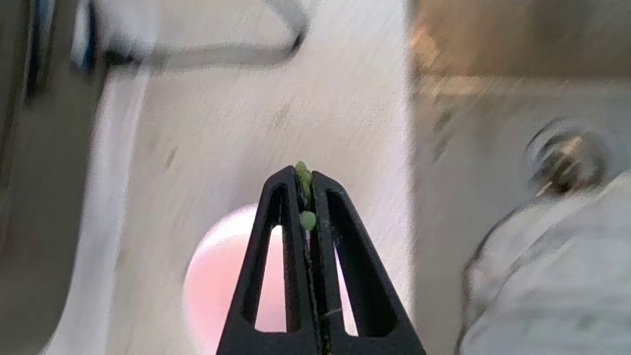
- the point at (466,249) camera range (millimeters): 662
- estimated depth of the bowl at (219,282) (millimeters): 375
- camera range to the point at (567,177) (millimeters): 678
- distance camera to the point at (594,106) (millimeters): 694
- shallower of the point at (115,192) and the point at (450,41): point at (115,192)
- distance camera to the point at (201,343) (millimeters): 382
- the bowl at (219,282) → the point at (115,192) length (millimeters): 129
